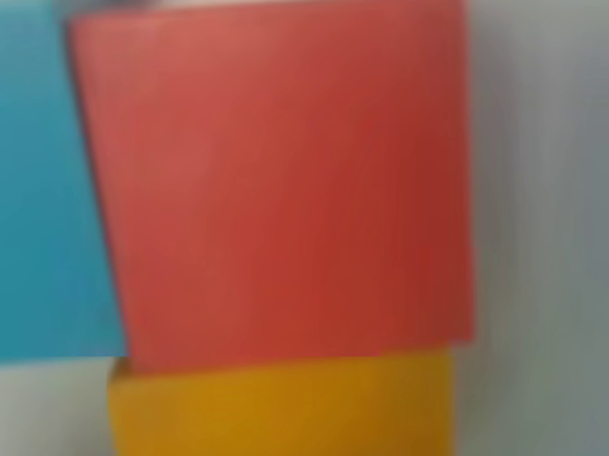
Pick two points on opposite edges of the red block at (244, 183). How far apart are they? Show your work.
True size ≈ 3.9 cm
Edges: (101, 194), (467, 167)
Apparent size = √((467 - 101)² + (194 - 167)²) = 367 px
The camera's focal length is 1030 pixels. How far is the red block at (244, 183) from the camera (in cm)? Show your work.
Depth = focal length × true size / apparent size = 1030 × 3.9 / 367 = 10.9 cm
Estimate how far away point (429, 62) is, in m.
0.108
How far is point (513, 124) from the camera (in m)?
0.154
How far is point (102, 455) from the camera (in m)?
0.168
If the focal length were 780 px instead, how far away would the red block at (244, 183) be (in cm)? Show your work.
Depth = focal length × true size / apparent size = 780 × 3.9 / 367 = 8.3 cm
